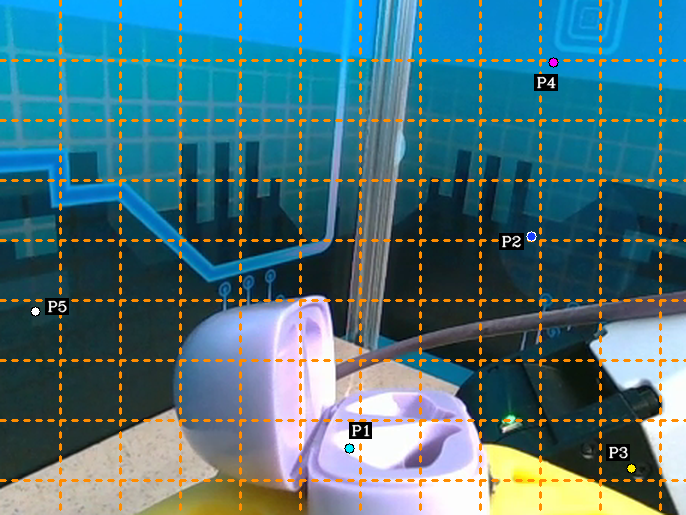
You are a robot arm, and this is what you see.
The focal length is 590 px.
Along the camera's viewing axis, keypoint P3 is 16.2 centimeters out.
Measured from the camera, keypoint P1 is 7.1 centimeters away.
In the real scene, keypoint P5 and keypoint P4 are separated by 61.1 centimeters, point to point.
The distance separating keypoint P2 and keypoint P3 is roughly 60.5 centimeters.
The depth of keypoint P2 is 73.9 centimeters.
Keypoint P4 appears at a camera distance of 68.2 centimeters.
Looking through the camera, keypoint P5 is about 53.0 centimeters away.
